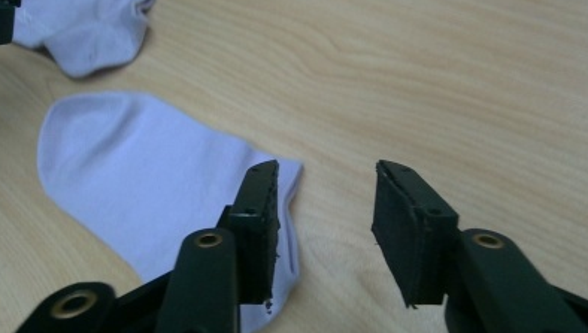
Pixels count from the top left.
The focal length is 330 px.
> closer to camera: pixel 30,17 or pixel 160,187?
From the camera's viewpoint, the closer of pixel 30,17 and pixel 160,187 is pixel 160,187.
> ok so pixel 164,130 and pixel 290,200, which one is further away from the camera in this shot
In terms of distance to the camera, between pixel 164,130 and pixel 290,200 the larger belongs to pixel 164,130.
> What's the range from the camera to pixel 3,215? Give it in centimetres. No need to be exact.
Measured from the camera, pixel 3,215 is 18 cm away.
